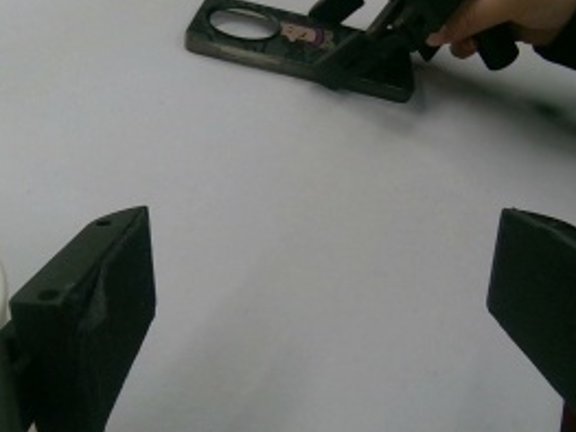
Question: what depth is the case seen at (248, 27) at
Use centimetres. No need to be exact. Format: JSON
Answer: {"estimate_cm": 36}

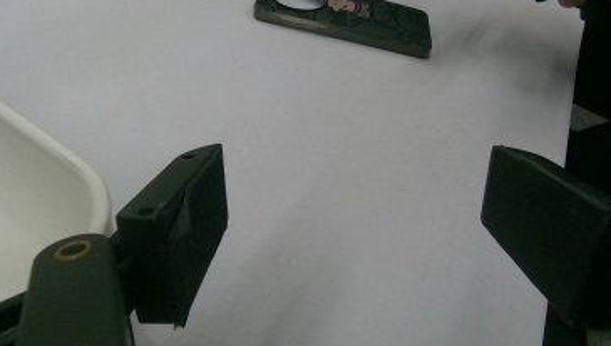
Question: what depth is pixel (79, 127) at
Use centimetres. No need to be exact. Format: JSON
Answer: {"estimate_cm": 22}

